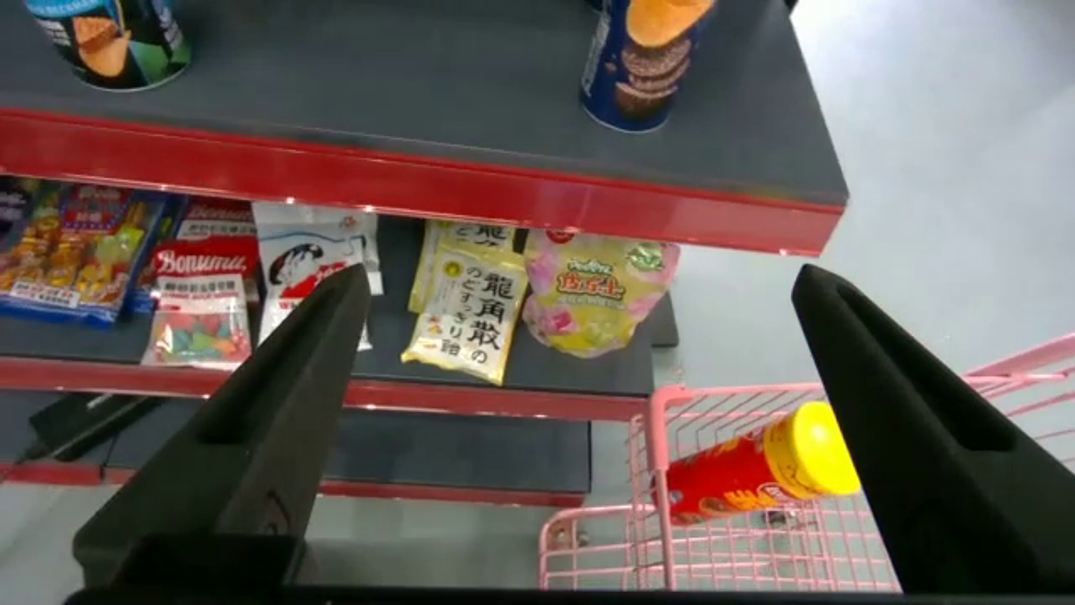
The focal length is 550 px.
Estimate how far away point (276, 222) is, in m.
0.72
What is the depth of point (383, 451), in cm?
104.8
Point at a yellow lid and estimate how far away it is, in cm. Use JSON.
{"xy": [823, 454], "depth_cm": 40.6}
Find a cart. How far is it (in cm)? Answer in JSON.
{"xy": [808, 547], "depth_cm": 112.0}
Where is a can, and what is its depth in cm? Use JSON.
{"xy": [118, 39], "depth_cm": 30.7}
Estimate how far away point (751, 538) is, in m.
1.11
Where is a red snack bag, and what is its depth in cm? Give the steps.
Pixel: (199, 335)
Edges: (196, 365), (205, 240)
Span in pixels = sqrt((205 - 196)^2 + (365 - 240)^2) = 125 px
Real span: about 16.2 cm
Depth = focal length * real span / span in pixels = 550 * 16.2 / 125 = 71.3 cm
